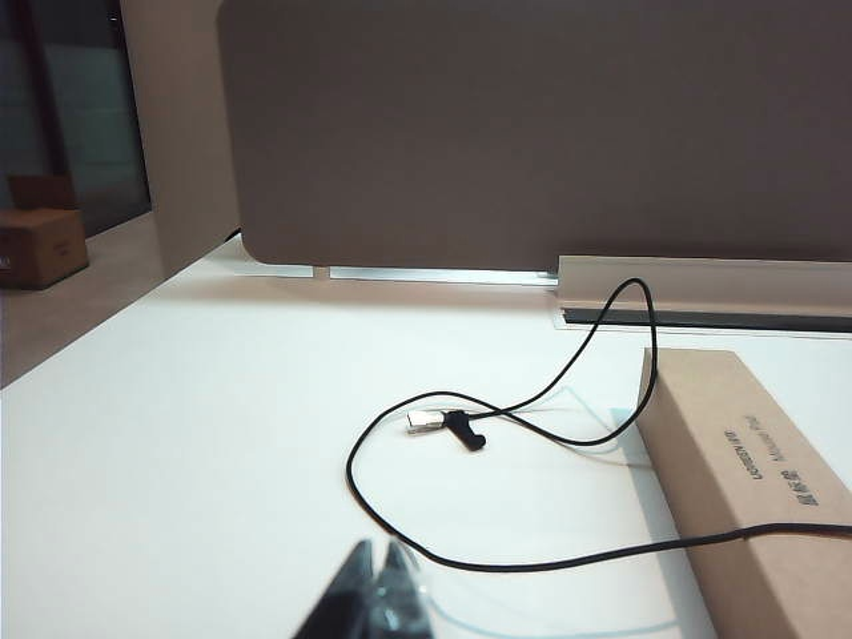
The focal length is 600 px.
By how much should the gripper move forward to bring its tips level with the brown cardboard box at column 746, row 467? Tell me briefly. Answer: Still 18.1 cm.
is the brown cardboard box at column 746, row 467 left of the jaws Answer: No.
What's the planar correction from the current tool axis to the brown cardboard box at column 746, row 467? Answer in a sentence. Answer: The gripper should go 17.1 cm to the right and 14.5 cm down.
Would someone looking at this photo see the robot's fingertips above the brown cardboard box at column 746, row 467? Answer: No.
